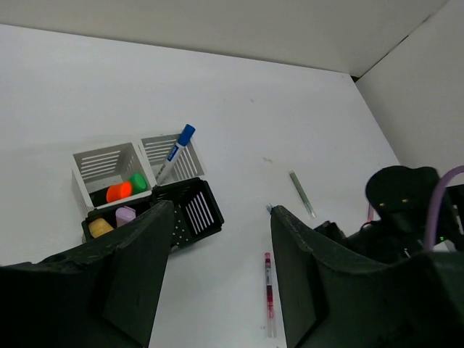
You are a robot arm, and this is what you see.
closest to claw, the purple highlighter or the pink pen seen at (271,322):
The purple highlighter.
the blue pen seen at (183,141) separation from fingertips:
29.6 cm.
